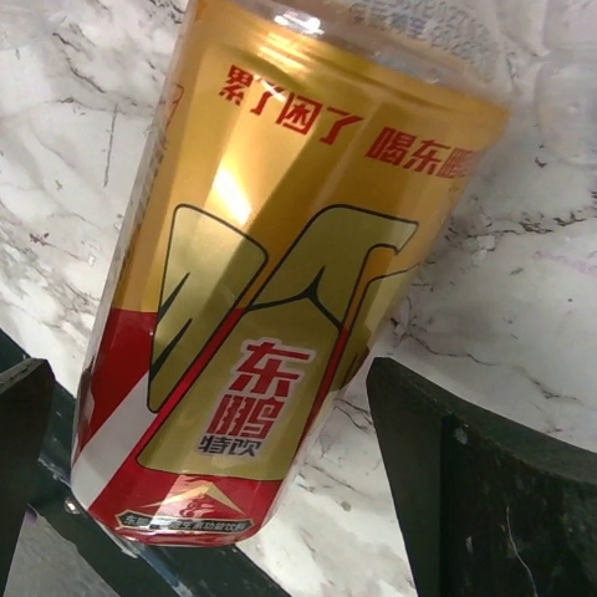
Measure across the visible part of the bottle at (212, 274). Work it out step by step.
Actual size ≈ 6.0 cm
Endpoints: (122, 230), (368, 352)
Apparent size = √((368 − 122)² + (352 − 230)²) = 275 px
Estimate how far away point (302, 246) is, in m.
0.10
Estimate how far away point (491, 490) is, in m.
0.08
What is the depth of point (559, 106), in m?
0.12
